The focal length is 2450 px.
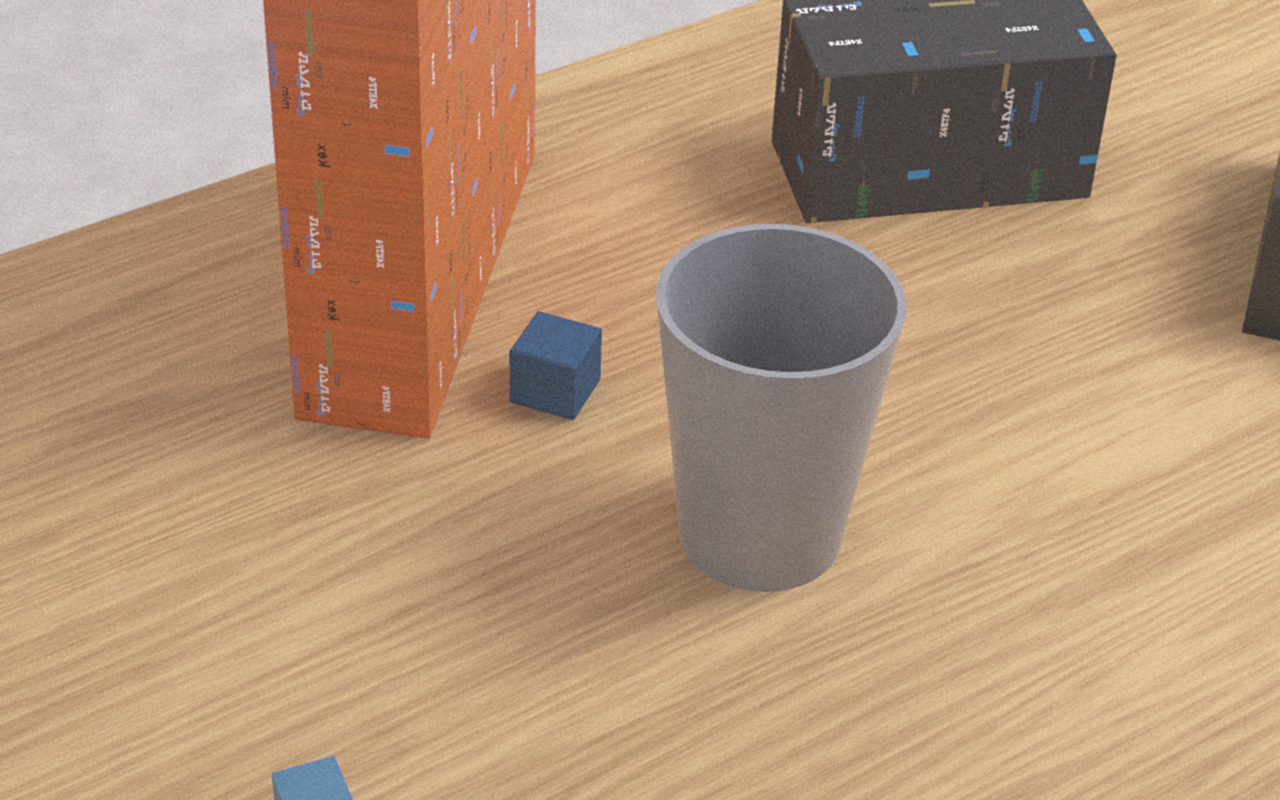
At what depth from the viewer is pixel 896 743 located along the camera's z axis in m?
0.813

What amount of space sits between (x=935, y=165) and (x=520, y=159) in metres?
0.174

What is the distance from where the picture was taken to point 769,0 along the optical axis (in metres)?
1.172

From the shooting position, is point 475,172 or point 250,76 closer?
point 475,172

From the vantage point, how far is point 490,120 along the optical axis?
95.2 centimetres

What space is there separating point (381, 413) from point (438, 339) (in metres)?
0.036

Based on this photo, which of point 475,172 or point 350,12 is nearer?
point 350,12

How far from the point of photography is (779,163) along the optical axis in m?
1.068

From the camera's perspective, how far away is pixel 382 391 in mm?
910

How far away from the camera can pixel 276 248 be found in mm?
1009

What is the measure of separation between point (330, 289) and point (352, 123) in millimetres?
74

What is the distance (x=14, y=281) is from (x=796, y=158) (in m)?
0.327

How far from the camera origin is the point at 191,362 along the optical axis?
3.121 ft

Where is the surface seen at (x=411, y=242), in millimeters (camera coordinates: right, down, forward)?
(-80, -55, 862)

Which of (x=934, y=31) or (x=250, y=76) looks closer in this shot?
(x=934, y=31)

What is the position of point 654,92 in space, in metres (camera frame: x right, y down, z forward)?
(0.007, -0.139, 1.108)

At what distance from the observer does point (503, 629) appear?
847 mm
